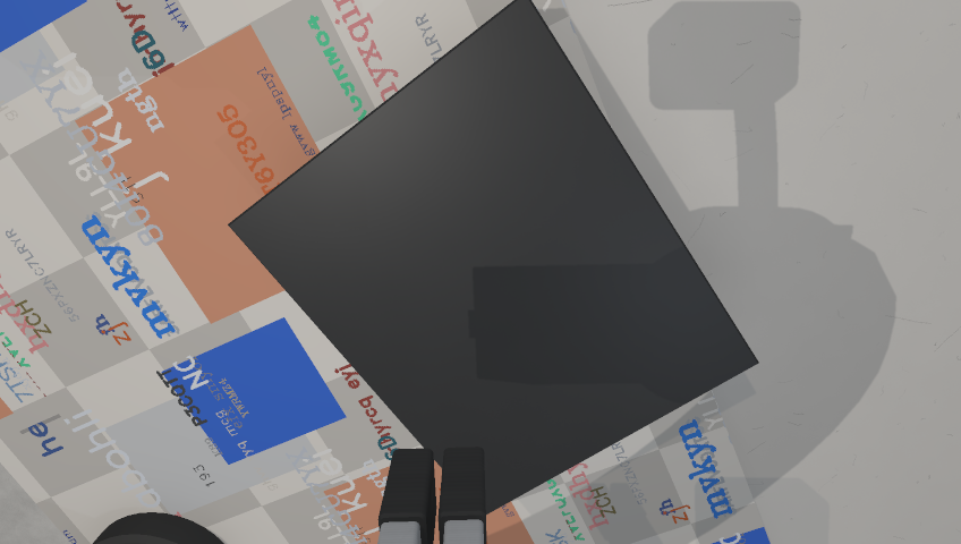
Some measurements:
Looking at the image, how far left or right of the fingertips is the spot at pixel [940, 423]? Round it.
Approximately 26 cm right.

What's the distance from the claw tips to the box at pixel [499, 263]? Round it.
Around 10 cm, I'd say.

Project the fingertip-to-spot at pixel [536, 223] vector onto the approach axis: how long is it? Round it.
Around 10 cm forward.

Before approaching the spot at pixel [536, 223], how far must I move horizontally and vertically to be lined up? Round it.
3 cm right and 3 cm up.

